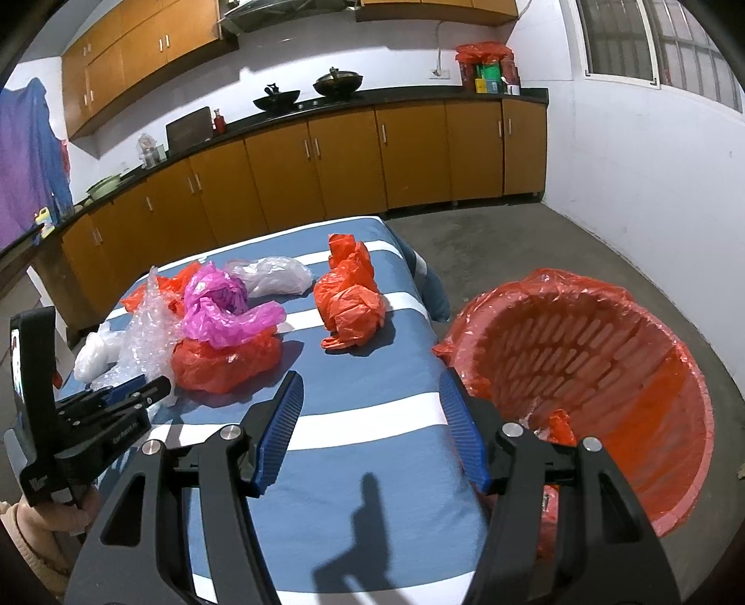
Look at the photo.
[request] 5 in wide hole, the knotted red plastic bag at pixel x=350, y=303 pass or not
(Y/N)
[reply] Y
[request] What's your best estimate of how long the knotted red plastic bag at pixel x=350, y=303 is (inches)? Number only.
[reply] 4
